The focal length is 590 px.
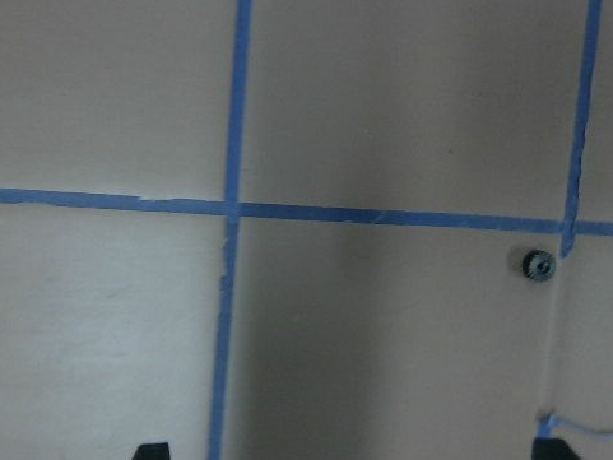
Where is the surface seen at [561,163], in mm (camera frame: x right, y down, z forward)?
(182, -47, 424)

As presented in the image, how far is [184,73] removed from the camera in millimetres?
402

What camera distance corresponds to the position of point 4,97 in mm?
396

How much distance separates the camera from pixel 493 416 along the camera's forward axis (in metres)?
0.43

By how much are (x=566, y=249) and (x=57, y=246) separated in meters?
0.36

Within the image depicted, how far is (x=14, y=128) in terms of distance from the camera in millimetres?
397

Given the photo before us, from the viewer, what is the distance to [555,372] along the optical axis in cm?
43.5

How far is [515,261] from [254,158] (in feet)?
0.66

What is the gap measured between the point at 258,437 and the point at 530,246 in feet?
0.79

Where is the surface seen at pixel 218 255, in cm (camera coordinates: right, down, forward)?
(-6.1, 1.8, 41.2)

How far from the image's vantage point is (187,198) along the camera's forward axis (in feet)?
1.34

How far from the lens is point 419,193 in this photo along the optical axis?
419 mm

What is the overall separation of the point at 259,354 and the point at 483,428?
174 millimetres

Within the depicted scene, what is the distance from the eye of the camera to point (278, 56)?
0.41 meters

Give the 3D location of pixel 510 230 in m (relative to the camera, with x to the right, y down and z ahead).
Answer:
(0.146, 0.000, 0.425)

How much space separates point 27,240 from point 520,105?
1.165ft

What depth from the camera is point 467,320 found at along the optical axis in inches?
16.84

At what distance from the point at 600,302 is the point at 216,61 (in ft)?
1.07
